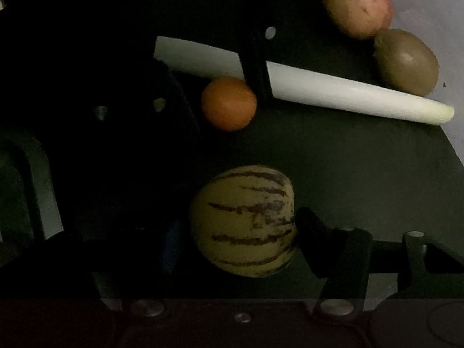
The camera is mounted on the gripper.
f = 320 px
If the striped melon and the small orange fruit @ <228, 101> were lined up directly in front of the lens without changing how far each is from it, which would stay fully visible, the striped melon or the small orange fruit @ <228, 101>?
the striped melon
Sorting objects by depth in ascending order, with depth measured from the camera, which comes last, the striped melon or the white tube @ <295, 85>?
the white tube
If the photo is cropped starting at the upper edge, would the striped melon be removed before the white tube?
no
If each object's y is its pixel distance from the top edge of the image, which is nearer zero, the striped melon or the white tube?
the white tube
